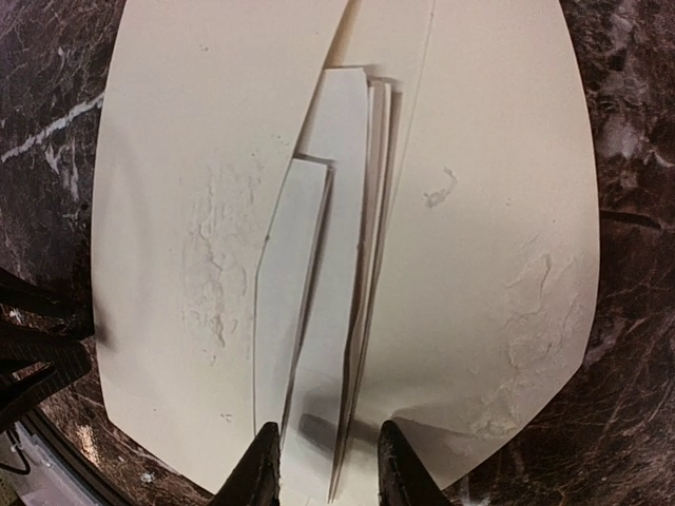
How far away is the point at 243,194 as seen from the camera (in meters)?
0.095

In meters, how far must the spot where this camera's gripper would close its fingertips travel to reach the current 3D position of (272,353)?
0.029

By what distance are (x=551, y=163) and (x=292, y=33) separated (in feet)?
0.233

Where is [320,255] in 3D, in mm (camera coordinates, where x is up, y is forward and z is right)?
(0, 89, -2)

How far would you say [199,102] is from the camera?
0.097 m

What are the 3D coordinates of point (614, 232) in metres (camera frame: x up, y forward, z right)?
(0.005, 0.065, 0.066)

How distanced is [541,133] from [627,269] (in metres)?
0.038

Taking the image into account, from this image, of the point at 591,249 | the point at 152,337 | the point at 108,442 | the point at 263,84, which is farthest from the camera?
the point at 108,442

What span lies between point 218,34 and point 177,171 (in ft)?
0.145

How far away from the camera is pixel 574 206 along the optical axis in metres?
0.067

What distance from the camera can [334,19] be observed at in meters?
0.078

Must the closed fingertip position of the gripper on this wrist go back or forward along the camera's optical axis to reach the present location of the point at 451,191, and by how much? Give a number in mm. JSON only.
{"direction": "back", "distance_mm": 18}

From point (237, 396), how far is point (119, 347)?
0.215ft

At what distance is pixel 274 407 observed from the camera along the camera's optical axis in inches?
4.09

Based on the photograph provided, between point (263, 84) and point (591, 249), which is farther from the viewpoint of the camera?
point (263, 84)

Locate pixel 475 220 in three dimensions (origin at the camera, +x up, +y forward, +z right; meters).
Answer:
(0.007, 0.075, 0.032)

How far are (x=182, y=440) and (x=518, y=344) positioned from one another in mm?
132

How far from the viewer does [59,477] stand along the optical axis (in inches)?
8.86

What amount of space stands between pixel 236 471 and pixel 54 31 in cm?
21.8

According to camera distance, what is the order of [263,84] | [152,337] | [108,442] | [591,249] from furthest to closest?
[108,442]
[152,337]
[263,84]
[591,249]

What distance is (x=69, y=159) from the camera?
0.132 metres

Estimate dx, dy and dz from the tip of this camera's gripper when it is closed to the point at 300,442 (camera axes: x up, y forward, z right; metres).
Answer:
(-0.007, 0.010, -0.009)

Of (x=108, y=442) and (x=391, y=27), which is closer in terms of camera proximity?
(x=391, y=27)

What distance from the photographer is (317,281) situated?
3.56 inches

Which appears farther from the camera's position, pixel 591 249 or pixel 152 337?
pixel 152 337

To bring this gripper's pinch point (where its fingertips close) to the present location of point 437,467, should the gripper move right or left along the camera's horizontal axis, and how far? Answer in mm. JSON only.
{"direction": "right", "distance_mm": 31}

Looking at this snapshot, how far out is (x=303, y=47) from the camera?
0.082m
